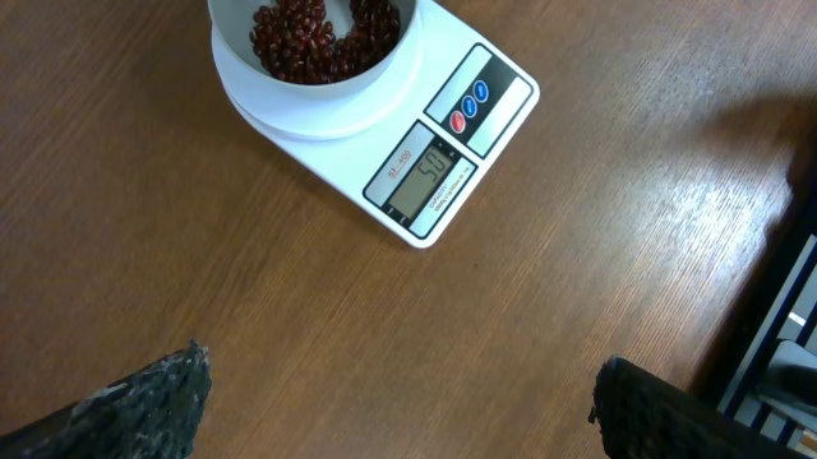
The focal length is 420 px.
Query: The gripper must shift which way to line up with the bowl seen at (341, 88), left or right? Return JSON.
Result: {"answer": "left"}
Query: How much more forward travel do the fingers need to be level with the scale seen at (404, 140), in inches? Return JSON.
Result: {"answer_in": 8.7}
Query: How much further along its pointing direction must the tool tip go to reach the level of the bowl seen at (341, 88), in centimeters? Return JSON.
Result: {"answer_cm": 18.2}
